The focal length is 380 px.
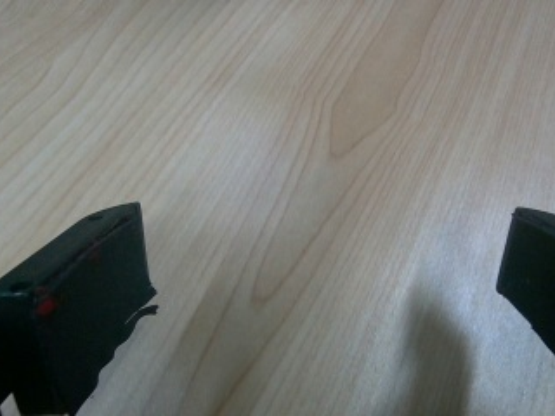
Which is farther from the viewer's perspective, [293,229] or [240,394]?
[293,229]

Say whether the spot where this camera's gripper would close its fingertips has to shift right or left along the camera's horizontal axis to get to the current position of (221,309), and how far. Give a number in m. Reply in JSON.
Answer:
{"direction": "left", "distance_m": 0.030}

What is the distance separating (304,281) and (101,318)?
0.197ft

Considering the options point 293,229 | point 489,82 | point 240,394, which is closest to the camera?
point 240,394

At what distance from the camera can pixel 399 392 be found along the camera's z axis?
0.100m

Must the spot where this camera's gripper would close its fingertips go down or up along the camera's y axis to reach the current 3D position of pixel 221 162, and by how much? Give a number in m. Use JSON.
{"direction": "up", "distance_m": 0.024}

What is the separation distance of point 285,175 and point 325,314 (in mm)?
50

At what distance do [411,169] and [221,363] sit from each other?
0.090 meters

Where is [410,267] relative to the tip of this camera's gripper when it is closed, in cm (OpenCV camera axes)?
(2.9, 1.1, 0.3)

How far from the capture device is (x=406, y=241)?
0.121 meters

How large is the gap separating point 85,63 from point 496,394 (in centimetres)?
19.4

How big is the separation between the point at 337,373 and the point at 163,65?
0.457 ft

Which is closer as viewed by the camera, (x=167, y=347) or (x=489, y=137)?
(x=167, y=347)

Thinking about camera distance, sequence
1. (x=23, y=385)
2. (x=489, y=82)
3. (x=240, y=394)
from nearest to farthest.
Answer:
1. (x=23, y=385)
2. (x=240, y=394)
3. (x=489, y=82)

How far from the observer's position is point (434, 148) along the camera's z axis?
0.137 meters

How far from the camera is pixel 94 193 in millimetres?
134

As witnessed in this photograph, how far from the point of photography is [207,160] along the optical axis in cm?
13.9

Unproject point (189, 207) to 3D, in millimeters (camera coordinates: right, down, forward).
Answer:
(-30, 0, 130)

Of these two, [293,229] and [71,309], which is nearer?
[71,309]

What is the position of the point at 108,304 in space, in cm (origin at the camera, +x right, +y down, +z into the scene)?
(-3.4, 1.9, 7.6)

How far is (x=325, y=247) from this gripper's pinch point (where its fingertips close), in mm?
10

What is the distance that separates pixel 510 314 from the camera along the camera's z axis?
10.8 cm

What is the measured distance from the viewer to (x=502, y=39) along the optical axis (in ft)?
0.533

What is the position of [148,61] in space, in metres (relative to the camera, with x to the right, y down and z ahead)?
(-0.056, -0.064, 0.164)

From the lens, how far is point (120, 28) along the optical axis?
17.6cm

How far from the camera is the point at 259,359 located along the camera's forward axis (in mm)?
106

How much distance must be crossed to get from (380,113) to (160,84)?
0.091m
